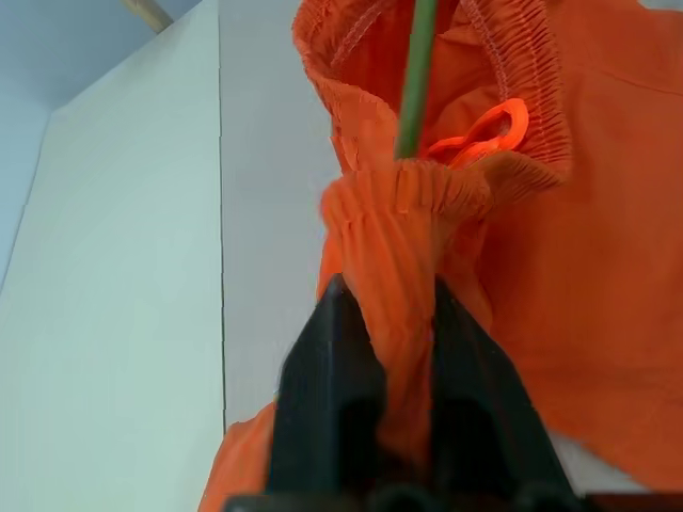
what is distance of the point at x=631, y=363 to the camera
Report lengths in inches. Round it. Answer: ~7 inches
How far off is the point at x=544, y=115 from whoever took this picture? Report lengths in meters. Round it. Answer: ~0.11 meters
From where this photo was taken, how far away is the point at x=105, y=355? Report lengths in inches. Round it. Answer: ~16 inches
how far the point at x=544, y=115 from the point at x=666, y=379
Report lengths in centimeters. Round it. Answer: ~14 centimeters
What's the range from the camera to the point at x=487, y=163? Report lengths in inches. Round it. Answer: ~3 inches
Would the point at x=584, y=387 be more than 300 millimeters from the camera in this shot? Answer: Nope
